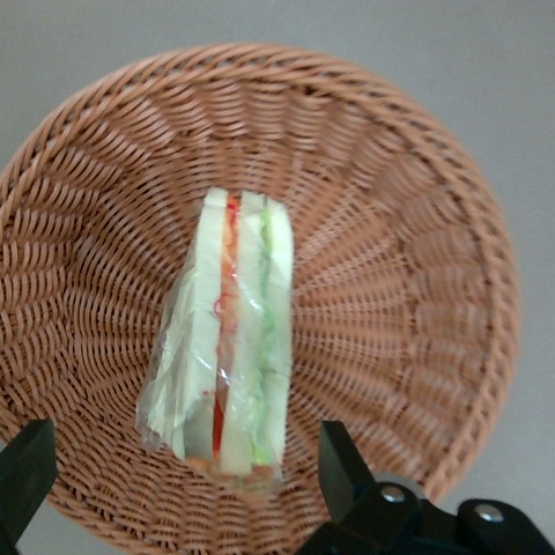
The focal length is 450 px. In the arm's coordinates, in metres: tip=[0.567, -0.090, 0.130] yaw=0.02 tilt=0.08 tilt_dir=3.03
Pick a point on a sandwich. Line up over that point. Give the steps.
Sandwich: pixel (227, 347)
Going straight down, the gripper lands at: (195, 411)
Gap right in the image: about 0.011 m
Gap up in the image: about 0.022 m
Image right, in the arm's axes = (cos(yaw), sin(yaw)) = (cos(0.02), sin(0.02)) = (1.000, 0.020)
Image up, in the arm's axes = (-sin(yaw), cos(yaw)) = (-0.020, 1.000)
Move = gap right * image right + gap up * image up = 0.011 * (1.000, 0.020) + 0.022 * (-0.020, 1.000) = (0.011, 0.022) m
Target = tip + move = (0.567, -0.090) + (0.011, 0.022) = (0.578, -0.068) m
Distance to move = sqrt(0.011^2 + 0.022^2) = 0.025 m
Lined up to begin with (within 0.02 m)? 0.025 >= 0.02, so no
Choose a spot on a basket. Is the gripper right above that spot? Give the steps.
Basket: pixel (394, 289)
Going straight down, the gripper lands at: (195, 411)
Gap right in the image: about 0.107 m
Gap up in the image: about 0.030 m
Image right, in the arm's axes = (cos(yaw), sin(yaw)) = (cos(0.02), sin(0.02)) = (1.000, 0.020)
Image up, in the arm's axes = (-sin(yaw), cos(yaw)) = (-0.020, 1.000)
Move = gap right * image right + gap up * image up = 0.107 * (1.000, 0.020) + 0.030 * (-0.020, 1.000) = (0.106, 0.032) m
Target = tip + move = (0.567, -0.090) + (0.106, 0.032) = (0.673, -0.058) m
Distance to move = sqrt(0.106^2 + 0.032^2) = 0.111 m
Lined up (within 0.02 m)? 0.111 >= 0.02, so no
